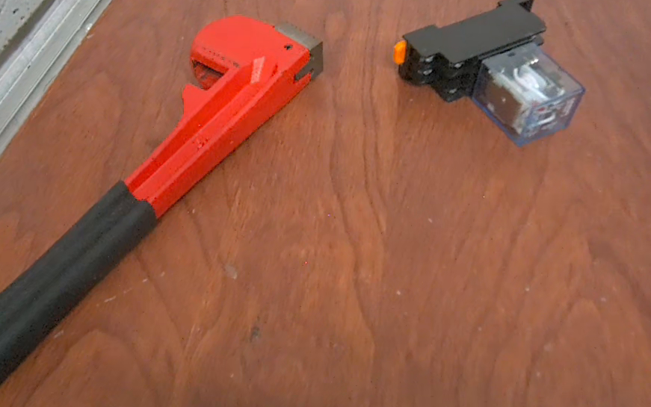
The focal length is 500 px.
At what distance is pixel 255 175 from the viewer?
227 millimetres

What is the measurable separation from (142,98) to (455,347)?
194 mm

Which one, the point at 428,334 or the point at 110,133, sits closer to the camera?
the point at 428,334

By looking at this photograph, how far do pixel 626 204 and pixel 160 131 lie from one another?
0.21m

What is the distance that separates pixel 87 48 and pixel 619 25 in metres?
0.30

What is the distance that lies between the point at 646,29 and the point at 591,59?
42 millimetres

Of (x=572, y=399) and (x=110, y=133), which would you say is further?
(x=110, y=133)

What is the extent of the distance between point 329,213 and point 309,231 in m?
0.01

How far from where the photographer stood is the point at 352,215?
213 millimetres

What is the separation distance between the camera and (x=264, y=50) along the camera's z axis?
249 mm

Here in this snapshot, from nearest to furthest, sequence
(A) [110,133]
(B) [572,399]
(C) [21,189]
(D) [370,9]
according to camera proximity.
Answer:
1. (B) [572,399]
2. (C) [21,189]
3. (A) [110,133]
4. (D) [370,9]

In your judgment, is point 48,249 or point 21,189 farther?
point 21,189

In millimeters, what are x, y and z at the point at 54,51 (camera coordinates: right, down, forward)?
(-187, -97, 333)

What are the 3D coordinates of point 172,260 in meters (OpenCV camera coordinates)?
(-0.063, 0.022, 0.201)

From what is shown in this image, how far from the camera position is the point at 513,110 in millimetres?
230

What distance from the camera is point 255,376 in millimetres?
173

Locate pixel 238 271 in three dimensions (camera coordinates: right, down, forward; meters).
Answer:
(-0.035, 0.025, 0.197)

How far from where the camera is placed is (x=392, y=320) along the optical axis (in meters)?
0.18

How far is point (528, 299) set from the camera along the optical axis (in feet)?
0.62

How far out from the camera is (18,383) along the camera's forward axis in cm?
17.3

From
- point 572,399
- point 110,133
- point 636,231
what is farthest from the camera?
point 110,133

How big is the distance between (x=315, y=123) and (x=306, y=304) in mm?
92

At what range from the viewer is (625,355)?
17.6 centimetres
